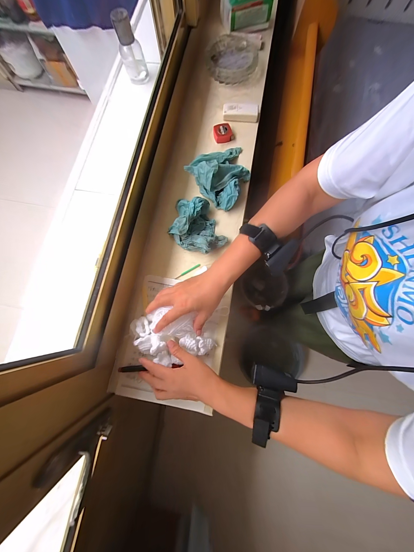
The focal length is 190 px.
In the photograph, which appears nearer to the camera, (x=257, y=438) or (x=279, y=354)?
(x=257, y=438)

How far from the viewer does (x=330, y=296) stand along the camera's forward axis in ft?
1.315

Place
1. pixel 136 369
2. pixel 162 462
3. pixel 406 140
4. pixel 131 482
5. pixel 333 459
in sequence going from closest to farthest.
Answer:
pixel 406 140, pixel 333 459, pixel 136 369, pixel 131 482, pixel 162 462

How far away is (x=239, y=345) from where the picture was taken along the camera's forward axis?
1.202 meters

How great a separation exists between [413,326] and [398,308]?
21 millimetres

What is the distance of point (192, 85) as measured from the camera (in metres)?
0.618

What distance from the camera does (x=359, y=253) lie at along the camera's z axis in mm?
269

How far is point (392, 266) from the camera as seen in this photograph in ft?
0.755

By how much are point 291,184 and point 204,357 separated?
36.1cm

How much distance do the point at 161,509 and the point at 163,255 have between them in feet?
5.136

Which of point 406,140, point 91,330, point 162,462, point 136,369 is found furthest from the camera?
point 162,462

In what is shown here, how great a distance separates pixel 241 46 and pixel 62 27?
196.6cm

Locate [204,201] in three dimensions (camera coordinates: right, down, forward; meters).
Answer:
(-0.005, -0.173, 0.454)

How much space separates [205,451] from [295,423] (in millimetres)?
1786

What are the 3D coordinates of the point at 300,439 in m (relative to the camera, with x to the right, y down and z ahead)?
(0.133, 0.232, 0.267)

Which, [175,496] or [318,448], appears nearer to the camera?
[318,448]

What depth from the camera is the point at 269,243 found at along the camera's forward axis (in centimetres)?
32.9

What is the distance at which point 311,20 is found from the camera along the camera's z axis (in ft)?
2.503

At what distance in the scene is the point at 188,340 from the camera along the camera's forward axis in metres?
0.385

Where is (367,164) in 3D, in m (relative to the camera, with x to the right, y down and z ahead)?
(0.192, -0.133, 0.231)

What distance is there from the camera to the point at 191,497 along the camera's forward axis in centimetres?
129.9

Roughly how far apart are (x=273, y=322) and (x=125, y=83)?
4.168 feet

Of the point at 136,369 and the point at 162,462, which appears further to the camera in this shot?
the point at 162,462
